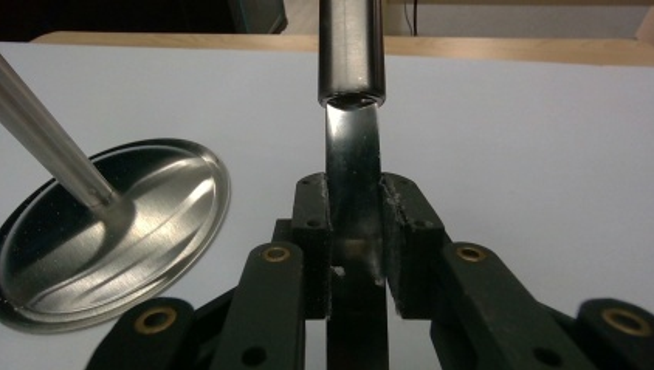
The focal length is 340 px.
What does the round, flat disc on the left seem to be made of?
Shiny metal, probably stainless steel
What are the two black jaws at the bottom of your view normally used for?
Gripping and holding objects
Does pixel (268, 141) lie beyond 11 cm of the camera?
Yes
Pixel (144, 240): how much farther than pixel (62, 341), in centimetres? Just the number.
3.2
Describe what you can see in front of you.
My black gripper fingers are on either side of a flat, shiny strip that extends from a silvery cylindrical handle. To the left is a silvery utensil with a round, flat disc and a long shaft. Both are over a plain white surface with a light wood-coloured edge behind it.
Can you tell if pixel (313, 138) is closer to the camera than the round handle at (352, 48)?
No
What distance separates pixel (399, 62) from the camera, in centimetres? Just the number.
33.5
